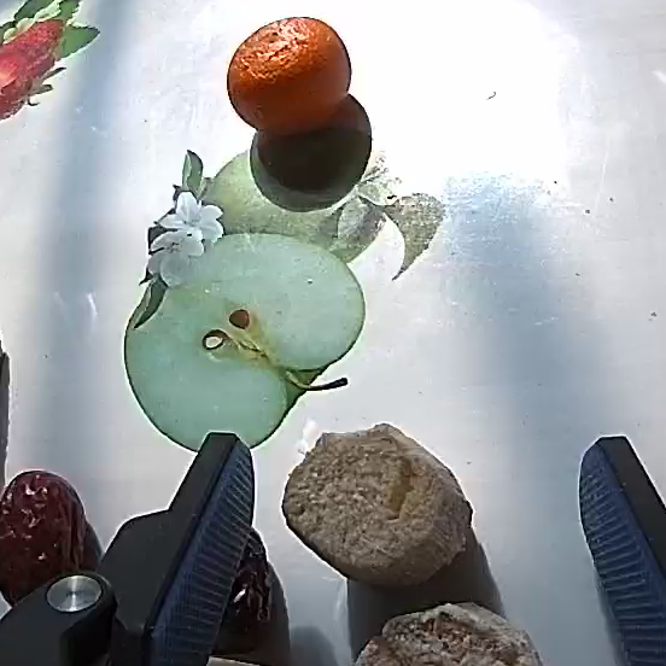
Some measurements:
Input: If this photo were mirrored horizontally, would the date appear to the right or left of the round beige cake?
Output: Right
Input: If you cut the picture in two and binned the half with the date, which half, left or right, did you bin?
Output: Left
